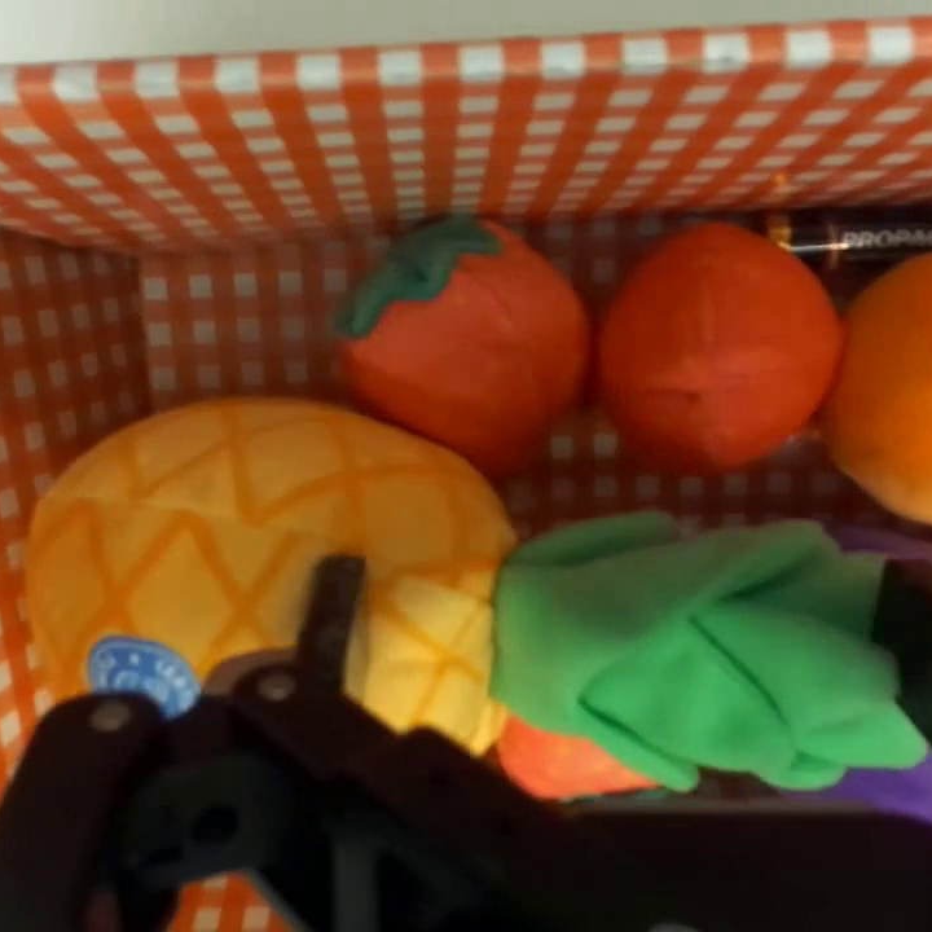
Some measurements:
Estimate, in the real 3D scene, the distance from the purple plush at pixel x=920, y=791 to the orange ball at pixel x=724, y=328.
A) 9.7 centimetres
B) 21.4 centimetres
C) 14.4 centimetres
D) 6.5 centimetres

A) 9.7 centimetres

I'm about to grab the orange ball at pixel x=724, y=328. How wide is it?
A) 2.3 centimetres
B) 4.5 centimetres

B) 4.5 centimetres

